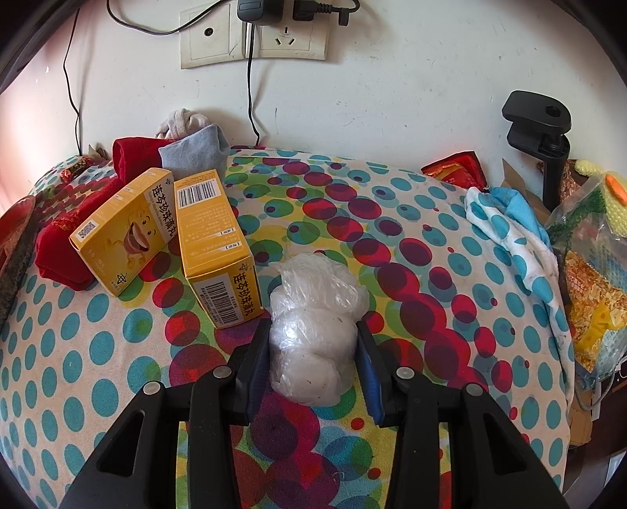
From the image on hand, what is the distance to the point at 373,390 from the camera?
0.074m

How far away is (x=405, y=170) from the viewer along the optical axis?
25.5 centimetres

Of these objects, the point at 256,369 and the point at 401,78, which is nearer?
the point at 256,369

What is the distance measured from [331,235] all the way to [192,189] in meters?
0.103

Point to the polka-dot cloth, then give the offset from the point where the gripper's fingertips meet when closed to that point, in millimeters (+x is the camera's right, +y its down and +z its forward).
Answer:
(412, 255), offset (75, -45, 43)

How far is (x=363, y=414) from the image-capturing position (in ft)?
0.335

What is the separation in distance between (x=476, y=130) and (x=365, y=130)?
139 millimetres

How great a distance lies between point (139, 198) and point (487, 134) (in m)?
0.352

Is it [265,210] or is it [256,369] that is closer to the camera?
[256,369]

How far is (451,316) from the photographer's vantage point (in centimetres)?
14.0

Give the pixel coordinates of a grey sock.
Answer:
[195, 153]

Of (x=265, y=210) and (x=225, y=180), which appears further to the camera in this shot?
(x=225, y=180)

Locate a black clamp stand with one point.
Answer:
[549, 132]

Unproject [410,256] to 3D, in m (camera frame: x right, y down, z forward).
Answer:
(0.074, -0.008, 0.172)

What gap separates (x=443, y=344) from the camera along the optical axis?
0.127 m

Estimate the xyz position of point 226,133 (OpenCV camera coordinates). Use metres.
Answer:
(-0.108, -0.167, 0.256)

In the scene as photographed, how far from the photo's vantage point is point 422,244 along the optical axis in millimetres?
181

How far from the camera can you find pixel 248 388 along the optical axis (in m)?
0.071

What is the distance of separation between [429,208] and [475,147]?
12.2cm

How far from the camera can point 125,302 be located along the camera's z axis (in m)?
0.128
